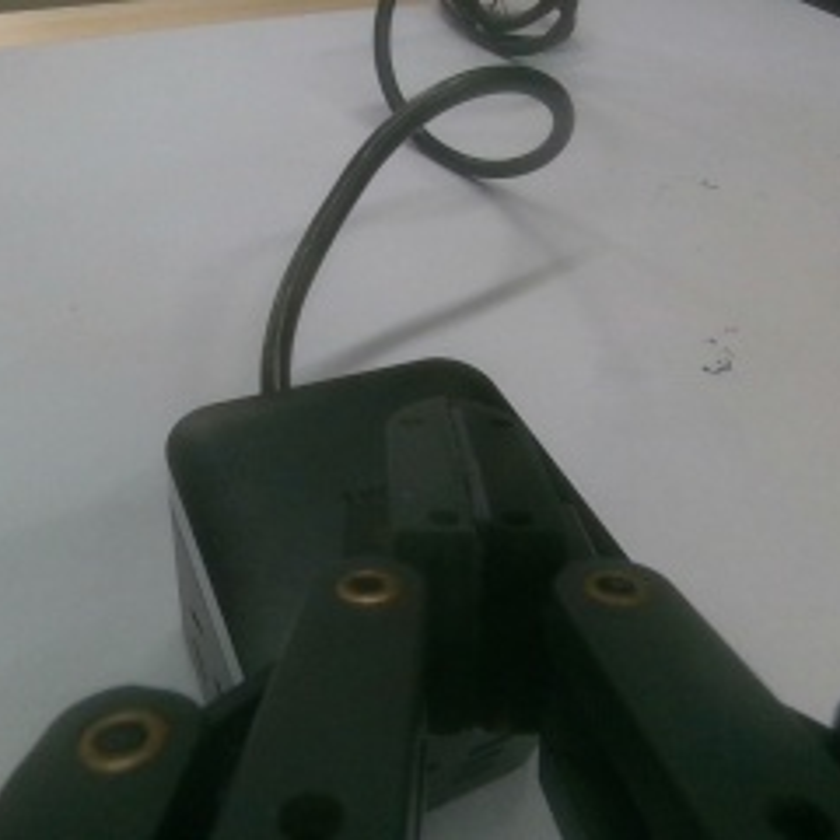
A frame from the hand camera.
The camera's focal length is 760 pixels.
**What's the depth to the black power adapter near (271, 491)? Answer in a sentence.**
Seen from the camera, the black power adapter near (271, 491) lies at a depth of 0.116 m.

